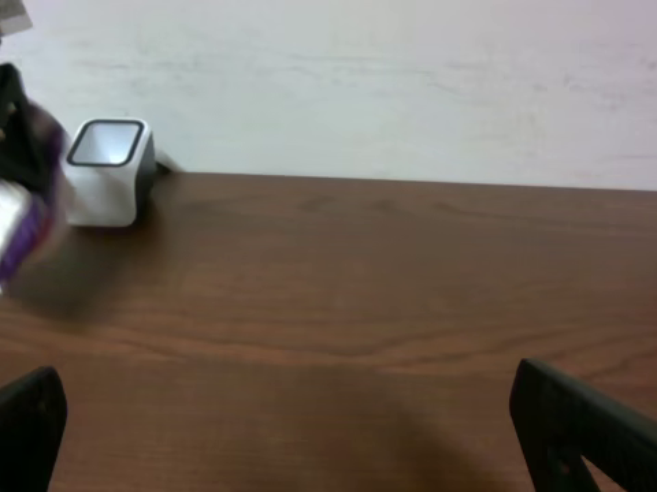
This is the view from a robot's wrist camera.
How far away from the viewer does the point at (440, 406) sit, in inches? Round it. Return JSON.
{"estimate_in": 12}
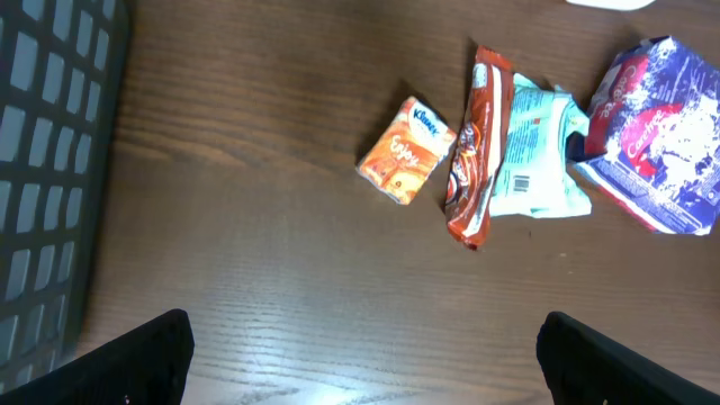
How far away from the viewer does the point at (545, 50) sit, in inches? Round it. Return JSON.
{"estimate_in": 13}
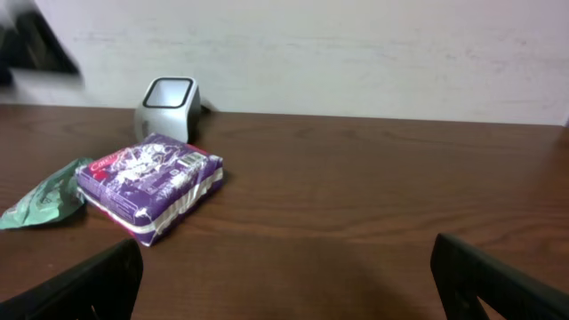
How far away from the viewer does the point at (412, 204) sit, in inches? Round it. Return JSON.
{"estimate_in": 15}
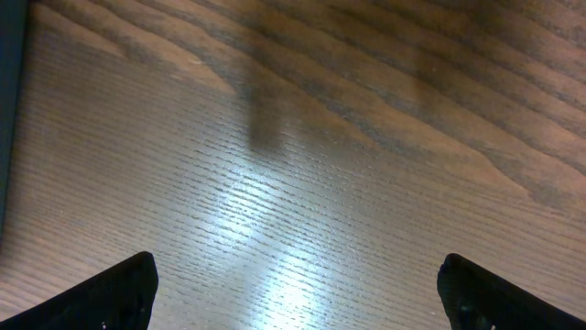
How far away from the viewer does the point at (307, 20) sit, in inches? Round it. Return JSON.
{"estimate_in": 5}
